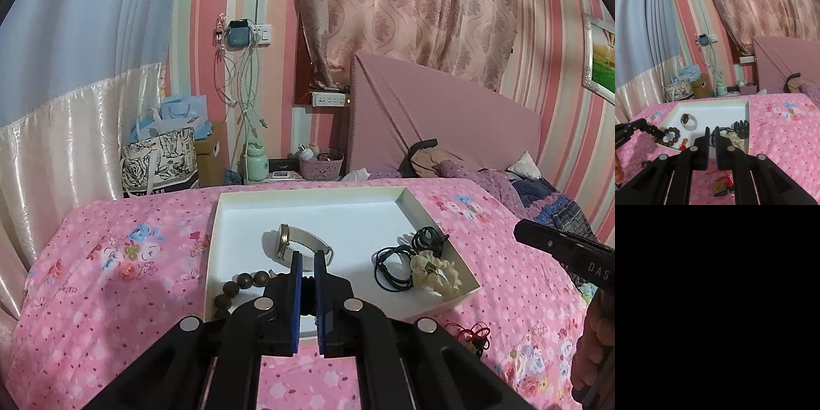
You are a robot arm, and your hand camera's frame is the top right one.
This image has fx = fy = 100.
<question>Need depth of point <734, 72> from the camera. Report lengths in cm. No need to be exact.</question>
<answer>103 centimetres</answer>
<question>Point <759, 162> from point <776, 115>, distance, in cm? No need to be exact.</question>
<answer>29 centimetres</answer>
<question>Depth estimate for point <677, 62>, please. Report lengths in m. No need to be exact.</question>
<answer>1.03 metres</answer>
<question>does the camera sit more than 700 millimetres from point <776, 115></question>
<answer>nope</answer>
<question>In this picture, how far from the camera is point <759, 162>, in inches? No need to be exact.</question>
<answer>2 inches</answer>
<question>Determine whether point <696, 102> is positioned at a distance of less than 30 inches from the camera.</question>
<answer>yep</answer>
